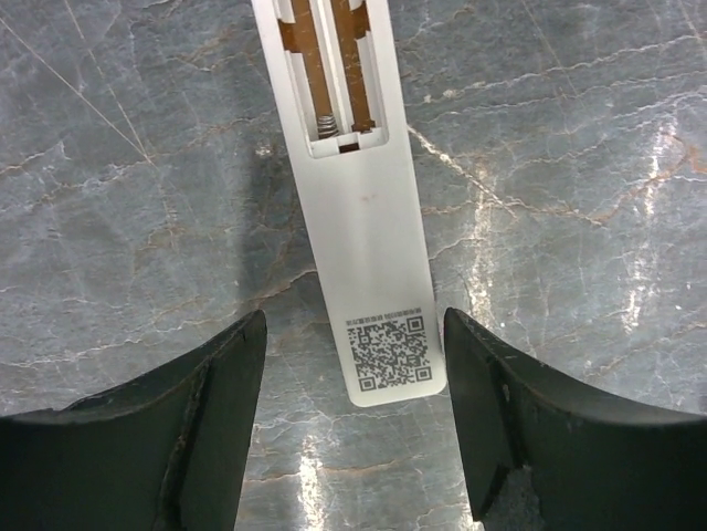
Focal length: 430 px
What's the distance from my viewpoint to the spot at column 240, row 45 in centimeters? Round it. Format: JSON
=> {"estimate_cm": 13}
What's the z-distance of the spot at column 224, row 222 from the camera in centimeters? Round it. Format: JSON
=> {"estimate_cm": 15}
Taking the spot at column 43, row 45 as the closer one, how much farther is the spot at column 14, row 323 in centimeters? Round it. Format: JSON
=> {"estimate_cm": 3}
What depth would a depth sensor at the camera report for the spot at column 546, row 315 in centimeters? Round it. Format: JSON
=> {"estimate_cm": 17}
Is the spot at column 274, row 72 further away from the camera than the spot at column 349, row 474? Format: JSON
=> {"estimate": false}
